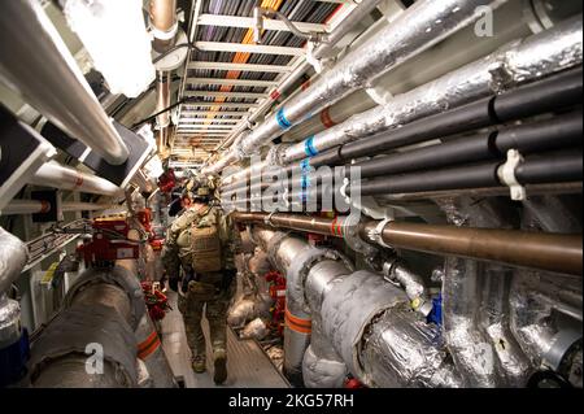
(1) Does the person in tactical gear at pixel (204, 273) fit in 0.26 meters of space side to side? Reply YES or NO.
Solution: NO
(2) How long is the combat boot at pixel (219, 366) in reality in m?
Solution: close to 0.27 meters
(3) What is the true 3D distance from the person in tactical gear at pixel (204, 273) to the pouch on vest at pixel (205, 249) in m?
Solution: About 0.23 meters, straight-line.
